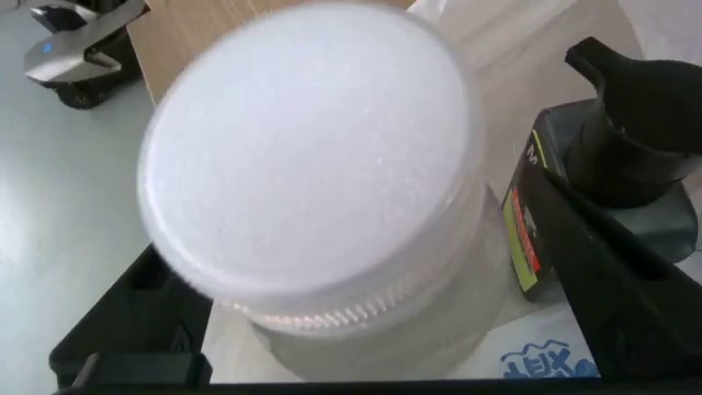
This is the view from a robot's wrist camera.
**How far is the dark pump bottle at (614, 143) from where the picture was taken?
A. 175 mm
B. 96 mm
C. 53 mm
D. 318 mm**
B. 96 mm

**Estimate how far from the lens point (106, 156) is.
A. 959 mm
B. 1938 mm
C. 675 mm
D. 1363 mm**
D. 1363 mm

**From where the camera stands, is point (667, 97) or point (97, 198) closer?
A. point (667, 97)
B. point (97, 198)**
A. point (667, 97)

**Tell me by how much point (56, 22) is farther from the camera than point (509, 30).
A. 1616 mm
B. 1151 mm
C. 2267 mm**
B. 1151 mm

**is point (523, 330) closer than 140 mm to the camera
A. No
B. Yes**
A. No

